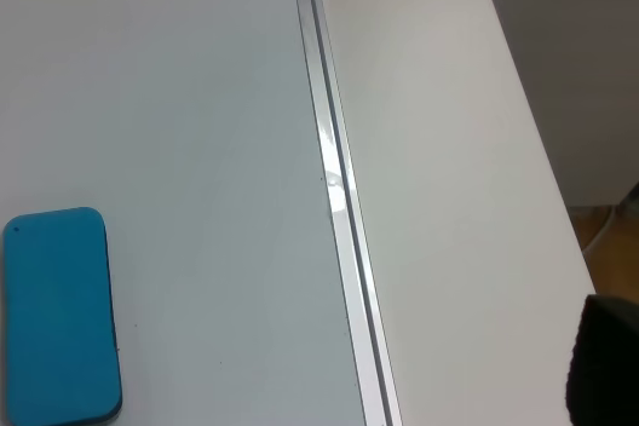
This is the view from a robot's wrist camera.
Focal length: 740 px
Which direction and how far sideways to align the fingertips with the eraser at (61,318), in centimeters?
Something like 9.5 centimeters left.
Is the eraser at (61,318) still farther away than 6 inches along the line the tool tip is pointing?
yes
